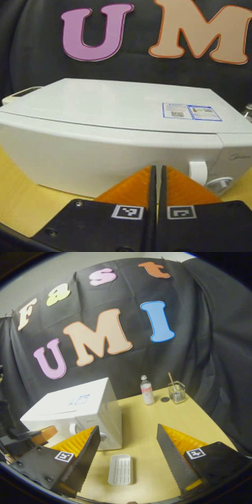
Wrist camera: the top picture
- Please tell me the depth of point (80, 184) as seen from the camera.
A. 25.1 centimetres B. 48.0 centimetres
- A
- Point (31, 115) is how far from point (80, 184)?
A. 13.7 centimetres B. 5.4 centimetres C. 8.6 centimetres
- A
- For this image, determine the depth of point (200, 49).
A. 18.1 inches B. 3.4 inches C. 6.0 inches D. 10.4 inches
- A
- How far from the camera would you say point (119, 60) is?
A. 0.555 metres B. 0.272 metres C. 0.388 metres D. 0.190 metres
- A
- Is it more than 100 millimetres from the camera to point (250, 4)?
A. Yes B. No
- A
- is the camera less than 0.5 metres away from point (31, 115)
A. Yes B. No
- A
